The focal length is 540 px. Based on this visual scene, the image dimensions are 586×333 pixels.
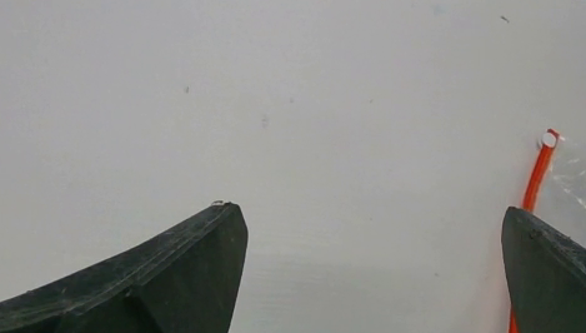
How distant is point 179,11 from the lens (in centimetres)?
54.7

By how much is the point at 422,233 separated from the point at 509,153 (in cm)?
13.4

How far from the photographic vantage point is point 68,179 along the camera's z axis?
1.444 feet

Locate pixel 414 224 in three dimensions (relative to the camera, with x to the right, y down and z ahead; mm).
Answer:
(103, 49, 449)

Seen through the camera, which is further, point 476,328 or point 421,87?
point 421,87

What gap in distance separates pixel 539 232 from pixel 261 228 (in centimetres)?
33.3

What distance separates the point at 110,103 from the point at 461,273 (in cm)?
32.3

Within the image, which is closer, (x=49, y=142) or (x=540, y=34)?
(x=49, y=142)

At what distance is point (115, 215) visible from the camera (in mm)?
428

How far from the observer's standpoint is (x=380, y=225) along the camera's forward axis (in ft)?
1.459

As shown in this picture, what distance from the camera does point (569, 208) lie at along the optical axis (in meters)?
0.474

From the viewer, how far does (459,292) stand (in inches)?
16.55

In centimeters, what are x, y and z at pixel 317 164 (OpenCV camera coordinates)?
(2.3, -0.2, 47.1)

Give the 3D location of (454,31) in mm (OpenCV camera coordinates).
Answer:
(180, -150, 582)

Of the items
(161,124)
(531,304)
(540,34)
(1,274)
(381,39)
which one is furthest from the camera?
(540,34)

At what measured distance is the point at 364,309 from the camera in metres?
0.406

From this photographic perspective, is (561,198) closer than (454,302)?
No

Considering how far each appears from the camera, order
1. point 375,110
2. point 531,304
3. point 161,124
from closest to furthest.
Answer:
point 531,304 → point 161,124 → point 375,110

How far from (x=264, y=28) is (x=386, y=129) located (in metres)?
0.162

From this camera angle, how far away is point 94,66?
499mm

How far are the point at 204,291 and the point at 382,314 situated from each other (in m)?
0.305

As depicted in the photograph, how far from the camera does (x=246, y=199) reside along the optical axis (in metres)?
0.446

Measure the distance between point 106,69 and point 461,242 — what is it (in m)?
0.339
